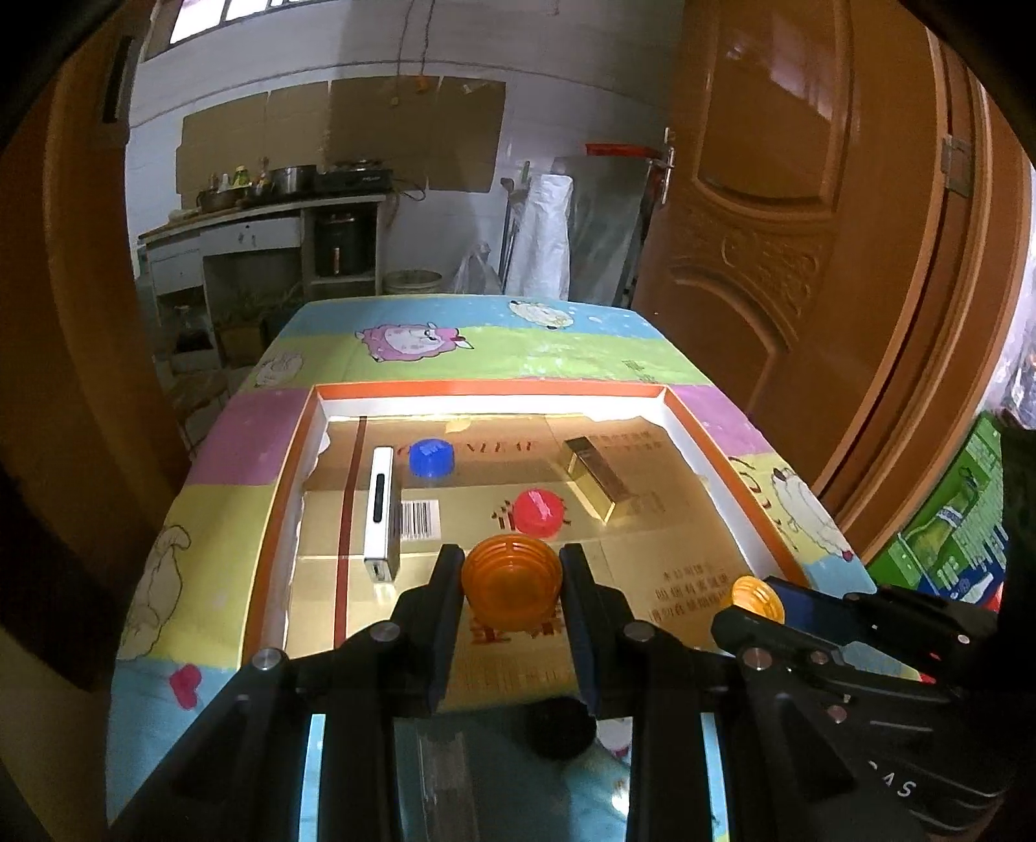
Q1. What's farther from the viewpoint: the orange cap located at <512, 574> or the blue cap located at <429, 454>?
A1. The blue cap sits farther back.

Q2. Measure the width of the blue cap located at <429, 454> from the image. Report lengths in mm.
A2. Around 30 mm across.

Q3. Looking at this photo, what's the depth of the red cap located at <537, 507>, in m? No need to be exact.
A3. 0.23 m from the camera.

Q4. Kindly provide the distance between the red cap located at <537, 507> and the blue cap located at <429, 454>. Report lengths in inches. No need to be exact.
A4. About 3 in apart.

